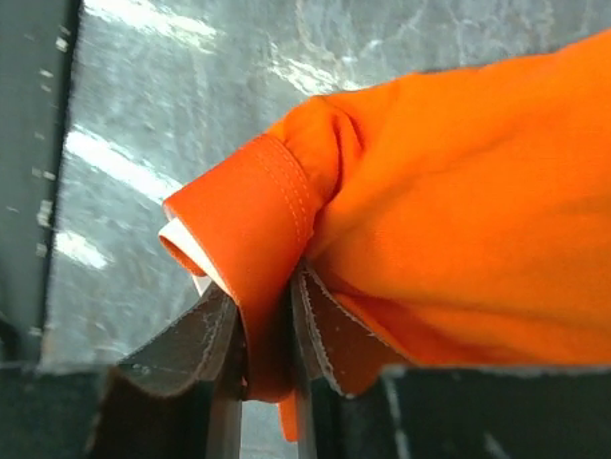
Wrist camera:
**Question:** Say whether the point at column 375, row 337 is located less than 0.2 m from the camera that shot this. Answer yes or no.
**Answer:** Yes.

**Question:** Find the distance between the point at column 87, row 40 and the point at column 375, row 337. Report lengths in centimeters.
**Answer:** 14.8

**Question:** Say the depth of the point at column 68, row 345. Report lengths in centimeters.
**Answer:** 23.2

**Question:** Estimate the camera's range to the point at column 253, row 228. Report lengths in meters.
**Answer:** 0.114

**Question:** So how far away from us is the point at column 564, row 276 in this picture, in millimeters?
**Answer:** 111

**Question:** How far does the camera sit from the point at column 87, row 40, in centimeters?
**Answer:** 17.6

